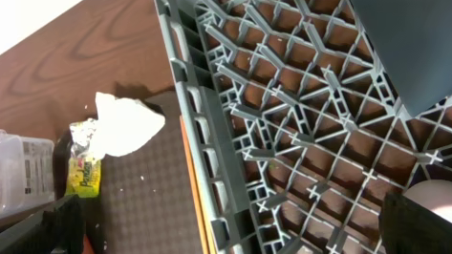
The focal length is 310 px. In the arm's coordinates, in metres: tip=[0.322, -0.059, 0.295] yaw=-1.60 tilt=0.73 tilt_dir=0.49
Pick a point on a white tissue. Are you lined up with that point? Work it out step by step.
White tissue: pixel (129, 123)
Spot straight below the gripper: (340, 180)
Offset right in the picture ≈ -0.302 m
Offset up in the picture ≈ 0.078 m
Picture right, in the arm's axes = (cos(yaw), sin(yaw)) = (cos(-1.60), sin(-1.60)) = (-0.029, -1.000)
Picture up, in the arm's axes = (-sin(yaw), cos(yaw)) = (1.000, -0.029)
Move = offset right × picture right + offset up × picture up = -0.302 × (-0.029, -1.000) + 0.078 × (1.000, -0.029) = (0.087, 0.300) m
New position = tip + move = (0.322, -0.059) + (0.087, 0.300) = (0.409, 0.241) m
Length of the move = √(0.087² + 0.300²) = 0.312 m
Lined up (within 0.02 m)? 0.312 ≥ 0.02, so no
